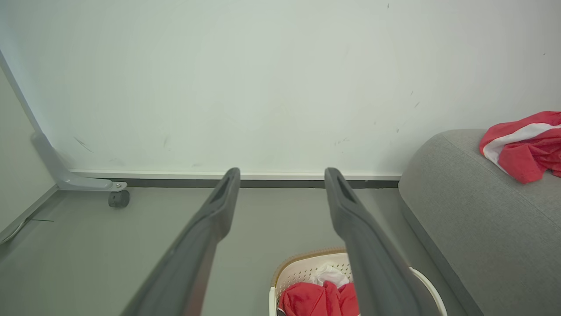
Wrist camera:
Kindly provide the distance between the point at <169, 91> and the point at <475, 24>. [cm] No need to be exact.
86 centimeters
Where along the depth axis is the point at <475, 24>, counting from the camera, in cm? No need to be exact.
54 centimeters
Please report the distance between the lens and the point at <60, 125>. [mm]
597 millimeters
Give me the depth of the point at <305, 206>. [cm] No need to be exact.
75 centimeters
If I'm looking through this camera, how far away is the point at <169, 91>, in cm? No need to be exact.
58 centimeters
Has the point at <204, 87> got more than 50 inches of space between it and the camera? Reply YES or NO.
NO
